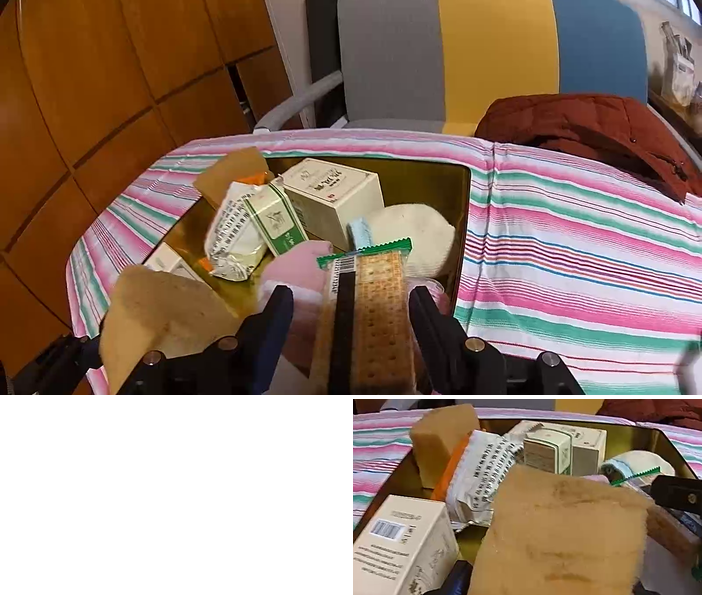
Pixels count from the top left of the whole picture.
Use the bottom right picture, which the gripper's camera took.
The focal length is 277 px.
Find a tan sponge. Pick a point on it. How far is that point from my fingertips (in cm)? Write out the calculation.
Where the fingertips would meet: at (541, 564), depth ~ 13.1 cm
Tan sponge: at (561, 564), depth ~ 9.7 cm
Forward = object depth - fingertip depth = 9.7 - 13.1 = -3.4 cm
Right of the fingertips ~ 0.8 cm
Down from the fingertips ~ -0.8 cm
Distance = sqrt(forward**2 + right**2 + down**2) = sqrt((-3.4)**2 + 0.8**2 + (-0.8)**2) = 3.6 cm
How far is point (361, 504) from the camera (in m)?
0.264
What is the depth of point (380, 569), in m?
0.137
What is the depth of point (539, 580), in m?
0.095
